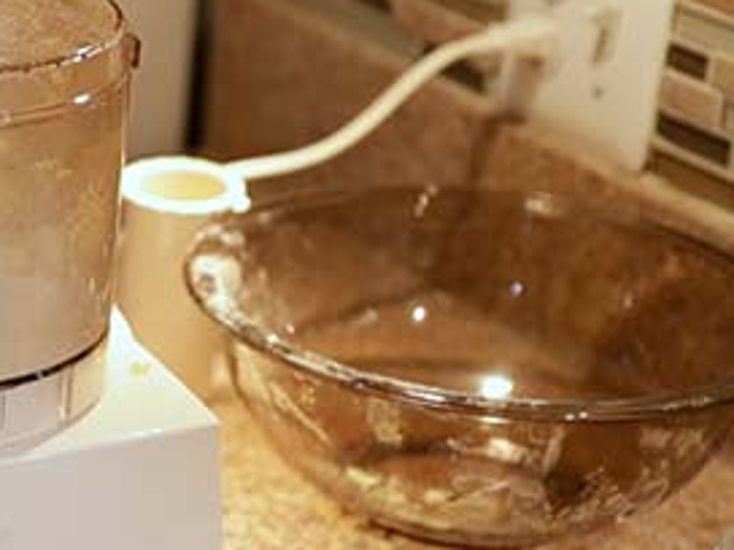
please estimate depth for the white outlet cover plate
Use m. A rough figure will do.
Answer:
1.6 metres
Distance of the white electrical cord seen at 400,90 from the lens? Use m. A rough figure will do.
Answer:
1.7 metres
